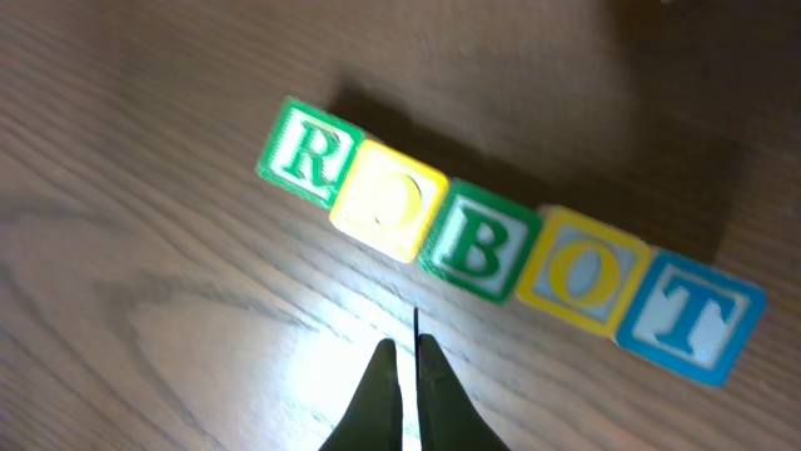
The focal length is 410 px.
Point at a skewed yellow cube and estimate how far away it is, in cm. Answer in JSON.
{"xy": [393, 192], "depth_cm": 12.6}
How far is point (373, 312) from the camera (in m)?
0.16
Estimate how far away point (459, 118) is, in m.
0.15
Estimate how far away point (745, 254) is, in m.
0.13
